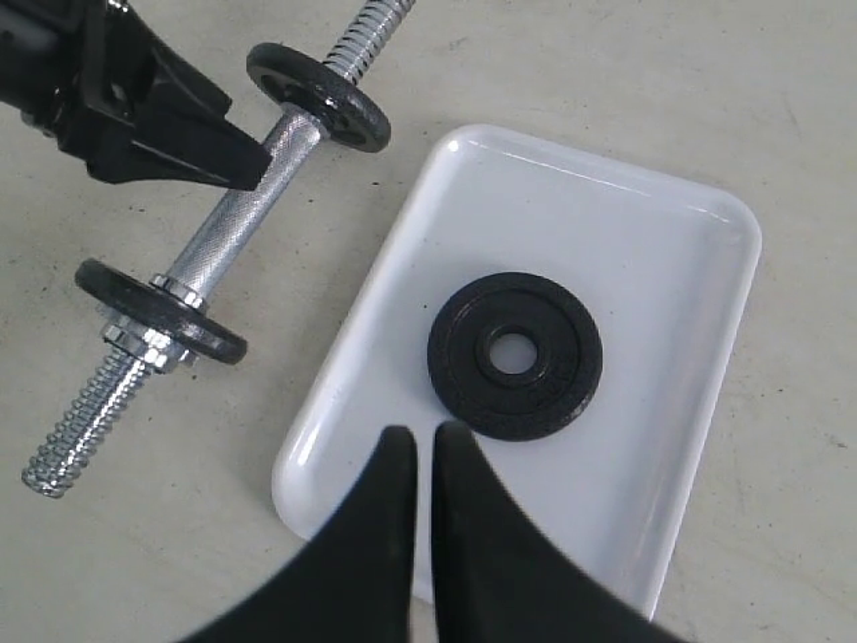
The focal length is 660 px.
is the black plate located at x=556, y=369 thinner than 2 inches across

nope

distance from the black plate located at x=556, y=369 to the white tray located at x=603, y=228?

0.097 metres

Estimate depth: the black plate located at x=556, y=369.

0.350 metres

